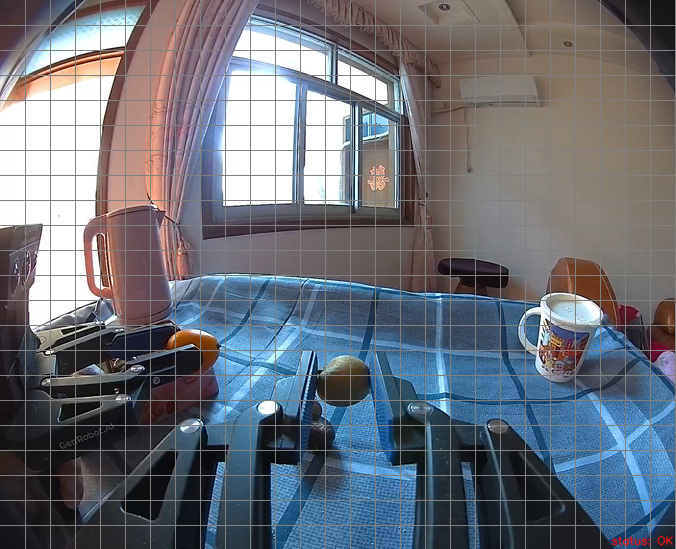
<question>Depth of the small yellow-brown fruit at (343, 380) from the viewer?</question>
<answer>117 mm</answer>
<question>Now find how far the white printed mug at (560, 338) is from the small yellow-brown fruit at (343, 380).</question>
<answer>287 mm</answer>
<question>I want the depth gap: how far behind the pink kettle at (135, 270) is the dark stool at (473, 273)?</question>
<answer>1375 mm</answer>
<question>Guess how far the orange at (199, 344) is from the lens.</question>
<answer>154 mm</answer>
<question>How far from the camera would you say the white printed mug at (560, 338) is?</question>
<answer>226 mm</answer>
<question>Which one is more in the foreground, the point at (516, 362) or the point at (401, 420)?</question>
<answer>the point at (401, 420)</answer>
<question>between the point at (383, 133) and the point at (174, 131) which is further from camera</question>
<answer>the point at (383, 133)</answer>
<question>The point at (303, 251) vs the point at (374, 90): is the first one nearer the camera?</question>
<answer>yes</answer>
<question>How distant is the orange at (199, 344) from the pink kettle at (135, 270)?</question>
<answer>385 mm</answer>
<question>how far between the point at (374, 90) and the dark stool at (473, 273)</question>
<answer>1859 mm</answer>
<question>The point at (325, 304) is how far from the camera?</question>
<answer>428 mm</answer>
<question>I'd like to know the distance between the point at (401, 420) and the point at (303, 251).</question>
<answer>1542 mm</answer>
